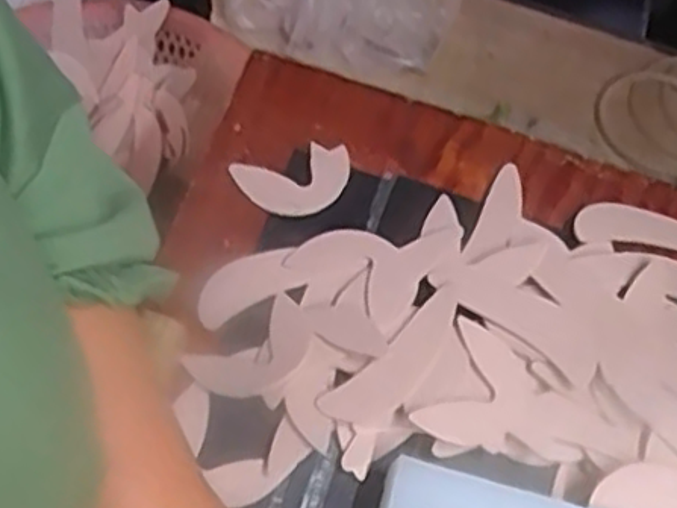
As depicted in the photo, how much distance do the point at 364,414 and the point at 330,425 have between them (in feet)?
0.059

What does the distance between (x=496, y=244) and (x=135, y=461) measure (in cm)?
24.2

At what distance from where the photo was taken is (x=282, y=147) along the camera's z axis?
0.539 meters

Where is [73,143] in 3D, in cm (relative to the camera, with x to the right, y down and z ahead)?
(-11.7, -4.8, 39.1)

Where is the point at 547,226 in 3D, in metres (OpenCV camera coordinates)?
(0.124, -0.016, 0.526)

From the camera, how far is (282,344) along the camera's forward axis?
0.469m

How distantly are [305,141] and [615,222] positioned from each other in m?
0.193

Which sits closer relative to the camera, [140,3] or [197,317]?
[197,317]

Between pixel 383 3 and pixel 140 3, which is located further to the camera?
pixel 383 3

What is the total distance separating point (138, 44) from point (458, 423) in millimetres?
474

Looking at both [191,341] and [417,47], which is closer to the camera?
[191,341]

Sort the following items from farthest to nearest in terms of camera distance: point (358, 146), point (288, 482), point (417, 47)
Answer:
point (417, 47) → point (358, 146) → point (288, 482)

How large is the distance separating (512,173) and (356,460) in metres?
0.211

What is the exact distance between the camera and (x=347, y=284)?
49.2 cm

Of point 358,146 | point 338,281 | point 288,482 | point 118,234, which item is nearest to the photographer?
point 118,234

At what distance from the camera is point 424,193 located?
1.740ft

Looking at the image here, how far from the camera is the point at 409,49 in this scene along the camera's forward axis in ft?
3.028

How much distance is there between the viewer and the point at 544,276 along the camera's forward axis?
497 millimetres

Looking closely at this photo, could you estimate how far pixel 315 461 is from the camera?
1.448 ft

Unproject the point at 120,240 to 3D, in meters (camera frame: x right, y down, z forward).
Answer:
(-0.099, -0.006, 0.398)

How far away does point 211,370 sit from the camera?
46.0 cm

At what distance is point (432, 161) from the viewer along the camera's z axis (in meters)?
0.545

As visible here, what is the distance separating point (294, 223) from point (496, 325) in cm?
12.9
